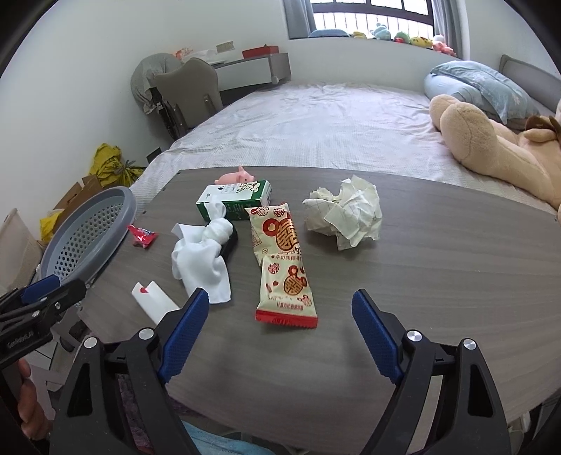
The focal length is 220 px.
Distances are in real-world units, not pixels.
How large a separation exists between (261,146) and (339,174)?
0.371 meters

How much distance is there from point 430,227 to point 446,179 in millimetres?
324

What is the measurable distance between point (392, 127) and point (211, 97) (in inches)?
40.42

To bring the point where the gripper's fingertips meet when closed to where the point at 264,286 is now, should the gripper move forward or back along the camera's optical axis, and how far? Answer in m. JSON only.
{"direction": "forward", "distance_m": 0.020}

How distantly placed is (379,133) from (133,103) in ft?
5.485

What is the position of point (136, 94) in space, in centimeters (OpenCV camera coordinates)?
(-107.3, -104.4, 107.1)

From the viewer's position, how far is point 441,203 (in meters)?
0.214

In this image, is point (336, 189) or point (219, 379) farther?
point (336, 189)

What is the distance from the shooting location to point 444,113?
0.399 metres

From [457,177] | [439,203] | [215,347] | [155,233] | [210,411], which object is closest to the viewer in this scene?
[210,411]

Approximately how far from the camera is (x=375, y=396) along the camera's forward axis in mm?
105

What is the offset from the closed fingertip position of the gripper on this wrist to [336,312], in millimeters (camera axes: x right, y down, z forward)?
(42, 24, 26)

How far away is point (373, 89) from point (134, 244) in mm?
1522

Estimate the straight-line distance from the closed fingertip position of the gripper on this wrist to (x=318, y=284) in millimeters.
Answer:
55

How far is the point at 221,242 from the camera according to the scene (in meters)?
0.191

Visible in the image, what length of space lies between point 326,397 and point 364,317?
7.1cm

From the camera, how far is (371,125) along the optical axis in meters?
0.620

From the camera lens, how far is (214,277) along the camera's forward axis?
0.171m

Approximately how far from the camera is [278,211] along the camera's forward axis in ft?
0.635

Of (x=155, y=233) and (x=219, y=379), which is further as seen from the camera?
(x=155, y=233)

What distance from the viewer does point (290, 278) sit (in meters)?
0.158

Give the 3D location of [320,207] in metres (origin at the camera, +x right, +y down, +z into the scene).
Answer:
(0.032, -0.022, 0.171)

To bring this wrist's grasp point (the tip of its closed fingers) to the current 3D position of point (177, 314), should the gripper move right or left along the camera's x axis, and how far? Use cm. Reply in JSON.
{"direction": "left", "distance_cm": 4.8}

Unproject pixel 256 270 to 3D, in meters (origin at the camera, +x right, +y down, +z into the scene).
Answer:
(-0.023, 0.032, 0.194)

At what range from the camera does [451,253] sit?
6.58 inches

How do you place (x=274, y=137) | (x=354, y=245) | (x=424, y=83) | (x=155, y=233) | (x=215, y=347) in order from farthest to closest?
1. (x=424, y=83)
2. (x=274, y=137)
3. (x=155, y=233)
4. (x=354, y=245)
5. (x=215, y=347)

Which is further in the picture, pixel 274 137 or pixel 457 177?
pixel 274 137
